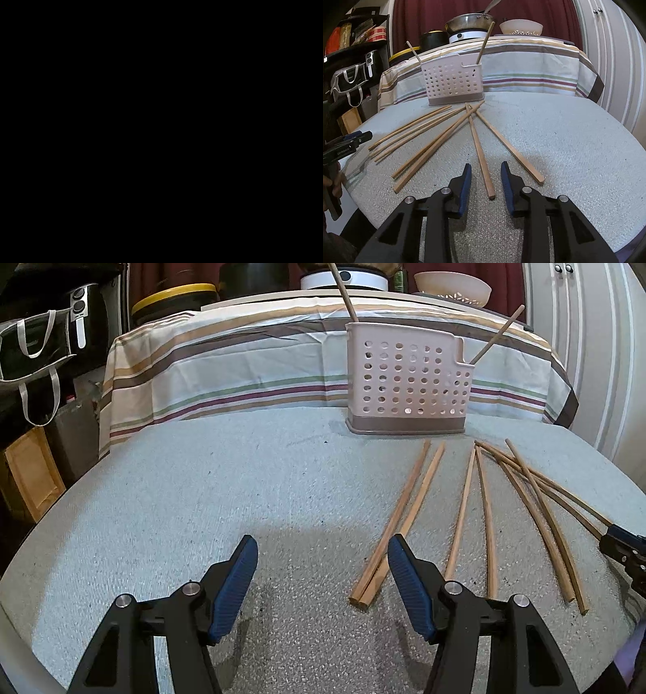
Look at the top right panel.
the holder near <454, 81> distance to camera (m): 0.318
viewer distance to point <479, 182> (m): 0.119
point <467, 114> camera depth (m): 0.248
camera-to-point <452, 196> distance (m): 0.071
point <425, 79> z distance from camera (m): 0.323
farther object (point <581, 191> | point <472, 74>): point <472, 74>
point <388, 168> z distance from camera (m): 0.138
